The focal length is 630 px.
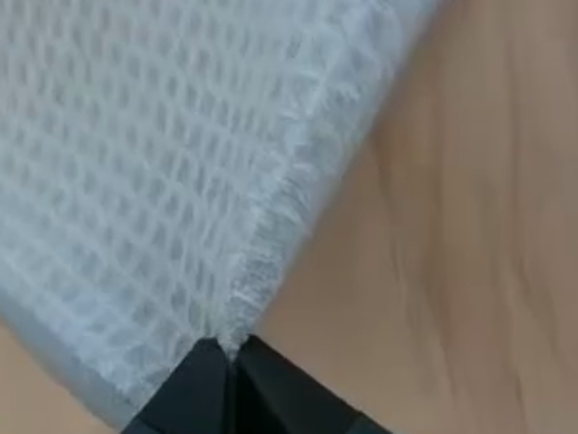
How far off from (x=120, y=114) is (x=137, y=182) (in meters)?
0.018

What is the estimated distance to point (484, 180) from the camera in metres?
0.151

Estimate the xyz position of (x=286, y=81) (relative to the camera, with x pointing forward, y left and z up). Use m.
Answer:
(0.148, 0.001, 0.031)

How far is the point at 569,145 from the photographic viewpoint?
0.150 meters

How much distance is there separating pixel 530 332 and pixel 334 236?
0.048 m

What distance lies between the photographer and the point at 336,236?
0.155 metres

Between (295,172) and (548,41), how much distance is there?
0.061 m

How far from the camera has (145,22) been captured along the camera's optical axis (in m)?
0.155

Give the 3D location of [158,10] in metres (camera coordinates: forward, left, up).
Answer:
(0.154, 0.032, 0.051)

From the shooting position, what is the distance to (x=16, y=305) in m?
0.159

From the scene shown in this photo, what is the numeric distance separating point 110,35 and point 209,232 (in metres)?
0.057

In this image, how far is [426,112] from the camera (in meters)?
0.152

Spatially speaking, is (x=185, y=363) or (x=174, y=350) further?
(x=174, y=350)

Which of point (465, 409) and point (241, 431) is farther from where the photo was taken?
point (465, 409)

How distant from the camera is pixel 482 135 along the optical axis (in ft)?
0.496

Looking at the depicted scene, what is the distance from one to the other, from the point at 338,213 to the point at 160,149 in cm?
4.6

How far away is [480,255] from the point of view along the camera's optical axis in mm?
151

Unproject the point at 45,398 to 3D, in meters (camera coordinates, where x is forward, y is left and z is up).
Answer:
(0.163, 0.068, -0.051)

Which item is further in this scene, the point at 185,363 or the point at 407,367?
the point at 407,367

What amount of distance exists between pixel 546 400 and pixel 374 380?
0.037 meters

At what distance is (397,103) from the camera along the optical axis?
0.502 ft
